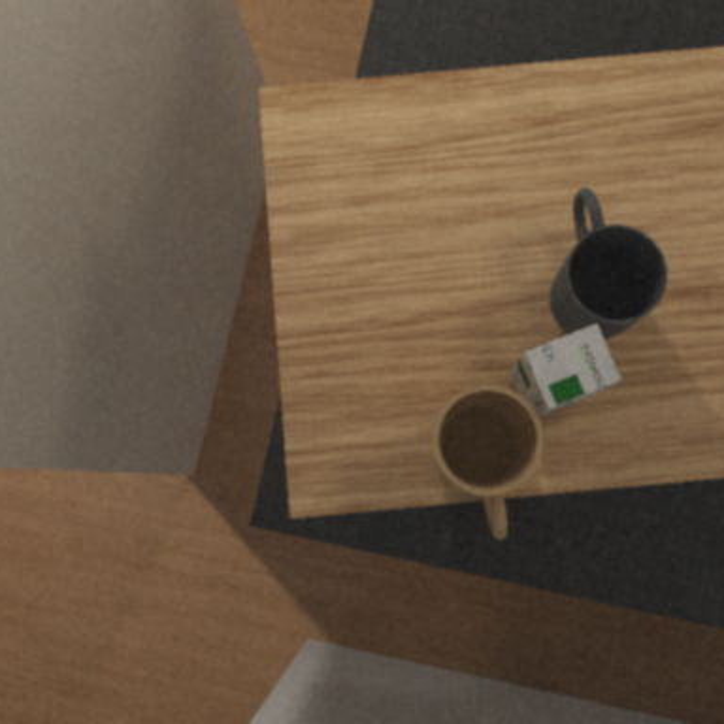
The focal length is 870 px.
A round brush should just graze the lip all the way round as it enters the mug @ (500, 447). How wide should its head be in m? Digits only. 0.070
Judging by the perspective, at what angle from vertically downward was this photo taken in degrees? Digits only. 9
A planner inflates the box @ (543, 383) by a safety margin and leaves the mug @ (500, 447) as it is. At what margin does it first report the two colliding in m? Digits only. 0.007
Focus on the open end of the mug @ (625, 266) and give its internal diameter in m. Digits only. 0.069
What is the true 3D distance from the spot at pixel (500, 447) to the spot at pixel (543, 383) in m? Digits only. 0.107
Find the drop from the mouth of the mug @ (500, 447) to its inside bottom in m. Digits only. 0.086
